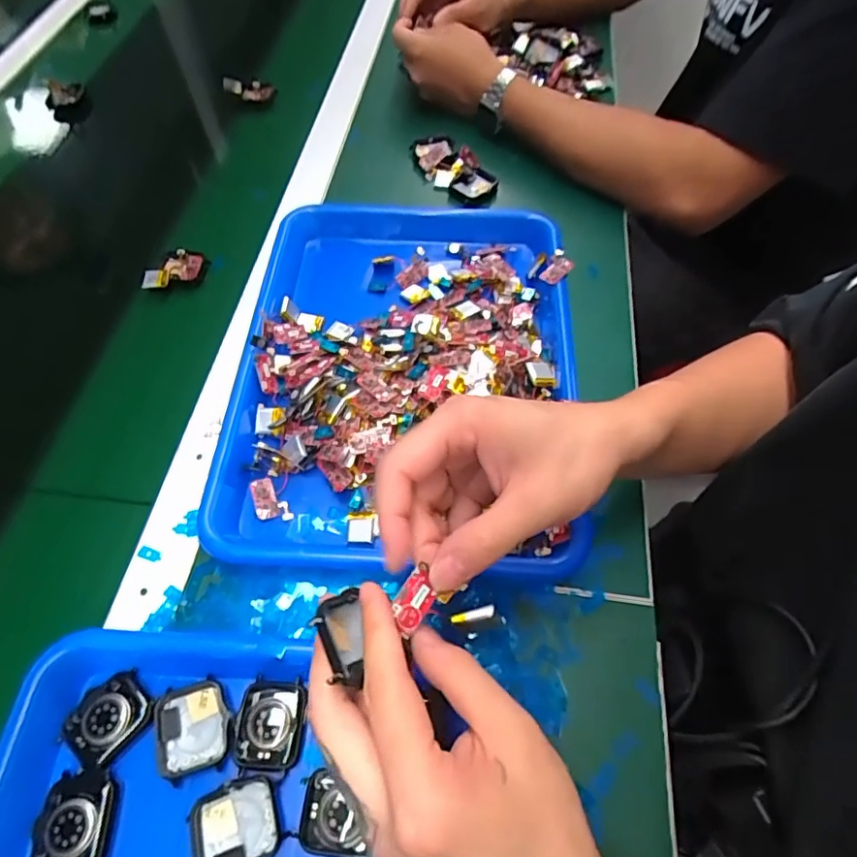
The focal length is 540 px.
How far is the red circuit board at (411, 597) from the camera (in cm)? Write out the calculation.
Edge pixels: (423, 564), (406, 639)
Physical size ≈ 3.4 cm
Size in the image = sqrt((423 - 406)^2 + (639 - 564)^2) = 77 px
Distance = focal length * physical size / size in the image = 540 * 3.4 / 77 = 23.8 cm
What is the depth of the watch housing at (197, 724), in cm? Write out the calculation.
Edge pixels: (192, 685), (191, 774)
Physical size ≈ 4.9 cm
Size in the image = sqrt((192 - 191)^2 + (774 - 685)^2) = 89 px
Distance = focal length * physical size / size in the image = 540 * 4.9 / 89 = 29.7 cm
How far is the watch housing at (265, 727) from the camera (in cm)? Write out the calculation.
Edge pixels: (270, 681), (270, 774)
Physical size ≈ 5.2 cm
Size in the image = 774 - 681 = 93 px
Distance = focal length * physical size / size in the image = 540 * 5.2 / 93 = 30.2 cm
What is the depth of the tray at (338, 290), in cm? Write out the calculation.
Edge pixels: (196, 517), (590, 517)
Physical size ≈ 30.7 cm
Size in the image = 590 - 196 = 394 px
Distance = focal length * physical size / size in the image = 540 * 30.7 / 394 = 42.1 cm
